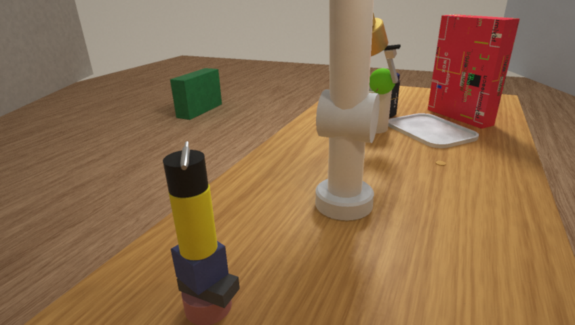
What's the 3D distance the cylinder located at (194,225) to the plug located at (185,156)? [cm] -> 7.6 cm
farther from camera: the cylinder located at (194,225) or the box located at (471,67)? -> the box
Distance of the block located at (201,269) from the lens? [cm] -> 39.9 cm
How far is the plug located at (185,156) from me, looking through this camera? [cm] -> 34.7 cm
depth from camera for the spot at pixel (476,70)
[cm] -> 96.1 cm
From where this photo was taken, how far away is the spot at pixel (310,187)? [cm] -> 72.2 cm
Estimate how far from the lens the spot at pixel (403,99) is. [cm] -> 124.6 cm
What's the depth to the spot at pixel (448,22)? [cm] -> 100.6 cm
